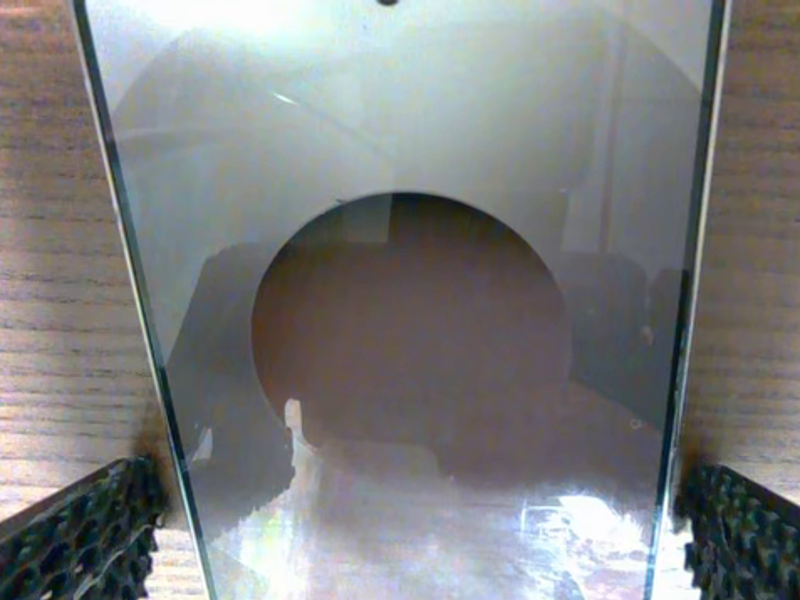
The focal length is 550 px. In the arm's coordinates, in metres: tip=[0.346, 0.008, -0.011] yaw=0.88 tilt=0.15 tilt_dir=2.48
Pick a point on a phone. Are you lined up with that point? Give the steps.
Phone: pixel (408, 168)
Going straight down, the gripper lands at: (431, 494)
Error right in the image ≈ -0.003 m
Error up in the image ≈ 0.056 m
Image right, in the arm's axes = (cos(yaw), sin(yaw)) = (cos(0.88), sin(0.88)) = (0.637, 0.771)
Image up, in the arm's axes = (-sin(yaw), cos(yaw)) = (-0.771, 0.637)
Move = error right × image right + error up × image up = -0.003 × (0.637, 0.771) + 0.056 × (-0.771, 0.637) = (-0.045, 0.033) m
Target = tip + move = (0.346, 0.008) + (-0.045, 0.033) = (0.301, 0.041) m
Length of the move = √((-0.045)² + 0.033²) = 0.056 m
Lined up (within 0.02 m)? 0.056 ≥ 0.02, so no
